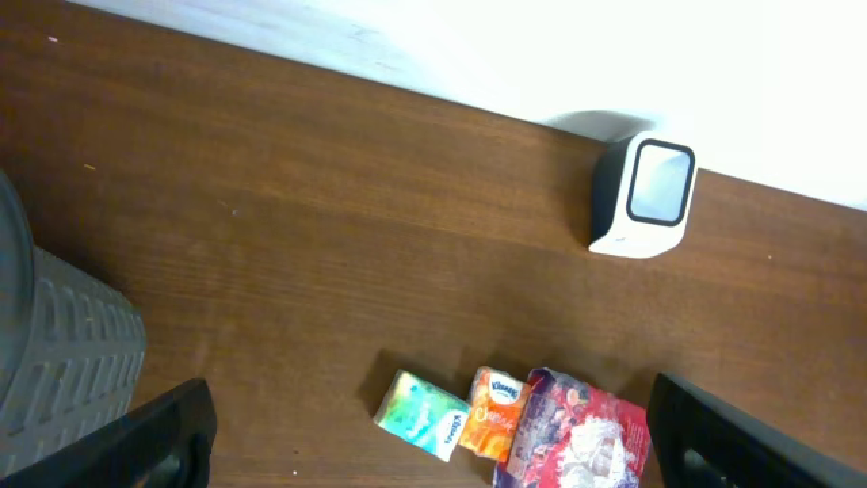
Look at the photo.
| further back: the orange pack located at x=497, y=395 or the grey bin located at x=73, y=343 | orange pack |
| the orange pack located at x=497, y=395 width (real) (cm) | 4.7 |
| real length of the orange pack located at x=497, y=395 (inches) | 3.0 |
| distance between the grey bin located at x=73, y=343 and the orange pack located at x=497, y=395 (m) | 0.330 |
